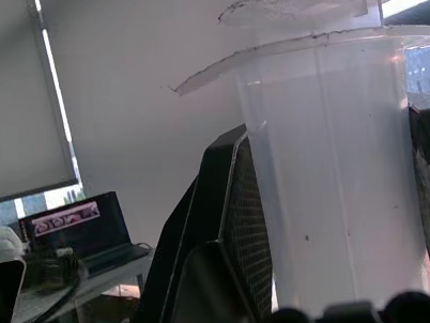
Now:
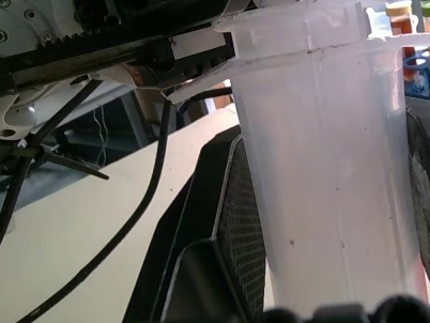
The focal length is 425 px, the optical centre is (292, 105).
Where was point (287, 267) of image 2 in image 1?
moved
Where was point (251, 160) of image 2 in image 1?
moved
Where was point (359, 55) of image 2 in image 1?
moved
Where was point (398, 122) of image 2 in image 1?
moved
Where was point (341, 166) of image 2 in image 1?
moved
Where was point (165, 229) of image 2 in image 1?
on the gripper
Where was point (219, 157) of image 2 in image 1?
on the gripper
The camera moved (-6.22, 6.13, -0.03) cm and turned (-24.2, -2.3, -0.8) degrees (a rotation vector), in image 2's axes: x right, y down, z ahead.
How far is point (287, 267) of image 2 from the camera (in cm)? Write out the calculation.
Same point in image 1: it moved, so can't triangulate
Depth ≈ 8.8 cm
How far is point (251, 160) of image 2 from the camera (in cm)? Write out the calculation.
Same point in image 1: it moved, so can't triangulate
Depth ≈ 8.6 cm
